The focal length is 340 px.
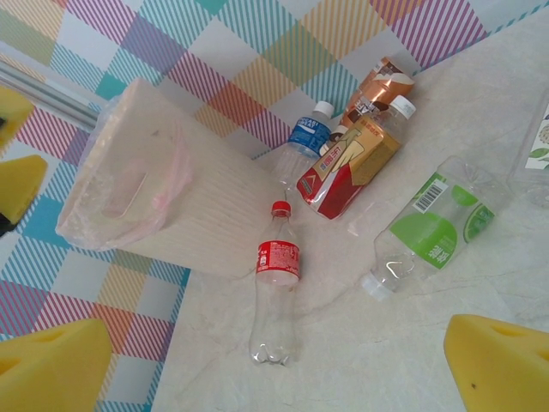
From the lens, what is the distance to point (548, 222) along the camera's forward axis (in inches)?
11.37

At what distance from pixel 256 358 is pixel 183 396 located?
265 mm

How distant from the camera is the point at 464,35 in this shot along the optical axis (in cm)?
44.1

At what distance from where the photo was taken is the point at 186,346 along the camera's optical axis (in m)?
0.664

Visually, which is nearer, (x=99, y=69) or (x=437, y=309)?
(x=437, y=309)

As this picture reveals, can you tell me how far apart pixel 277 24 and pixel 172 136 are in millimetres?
221

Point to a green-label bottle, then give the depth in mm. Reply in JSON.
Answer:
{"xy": [429, 227], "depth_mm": 310}

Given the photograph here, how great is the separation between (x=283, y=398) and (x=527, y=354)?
42.0 centimetres

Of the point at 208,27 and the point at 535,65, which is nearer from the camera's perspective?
the point at 535,65

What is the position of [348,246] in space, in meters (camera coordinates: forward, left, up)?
(0.451, -0.105, -0.053)

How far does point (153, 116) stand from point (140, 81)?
7.2 centimetres

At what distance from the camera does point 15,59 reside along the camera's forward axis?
2.152ft

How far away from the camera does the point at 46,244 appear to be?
2.193ft

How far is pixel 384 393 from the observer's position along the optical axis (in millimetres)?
335

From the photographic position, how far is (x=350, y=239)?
1.491 feet

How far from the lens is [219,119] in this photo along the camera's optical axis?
2.304 feet

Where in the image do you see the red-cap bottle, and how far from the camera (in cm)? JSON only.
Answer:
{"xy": [276, 292], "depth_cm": 47.9}

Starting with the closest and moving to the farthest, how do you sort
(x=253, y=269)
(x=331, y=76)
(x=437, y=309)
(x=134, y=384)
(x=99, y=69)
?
(x=437, y=309) < (x=331, y=76) < (x=253, y=269) < (x=99, y=69) < (x=134, y=384)

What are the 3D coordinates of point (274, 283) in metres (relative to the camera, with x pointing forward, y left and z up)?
(0.477, -0.006, -0.108)
